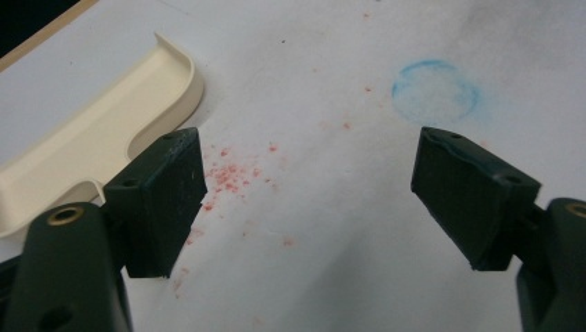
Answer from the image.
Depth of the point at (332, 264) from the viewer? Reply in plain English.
From the lens, the point at (332, 264) is about 139 mm away.
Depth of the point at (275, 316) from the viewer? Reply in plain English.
From the lens, the point at (275, 316) is about 135 mm away.
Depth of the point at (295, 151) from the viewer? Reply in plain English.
From the lens, the point at (295, 151) is about 176 mm away.
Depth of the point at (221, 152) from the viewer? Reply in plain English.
From the lens, the point at (221, 152) is about 189 mm away.
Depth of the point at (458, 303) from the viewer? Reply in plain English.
From the lens, the point at (458, 303) is about 119 mm away.
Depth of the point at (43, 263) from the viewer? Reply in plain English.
From the lens, the point at (43, 263) is about 58 mm away.
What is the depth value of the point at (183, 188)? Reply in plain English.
The distance from the camera to the point at (183, 188) comes out to 93 mm.
